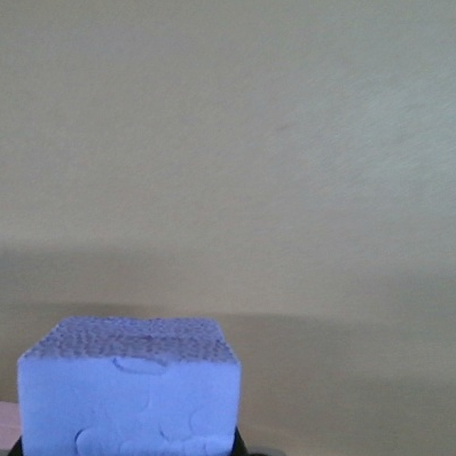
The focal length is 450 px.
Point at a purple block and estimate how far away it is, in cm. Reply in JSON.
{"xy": [130, 400], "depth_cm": 11.2}
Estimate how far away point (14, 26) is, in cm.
23.7
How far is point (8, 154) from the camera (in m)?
0.246
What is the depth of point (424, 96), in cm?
21.9
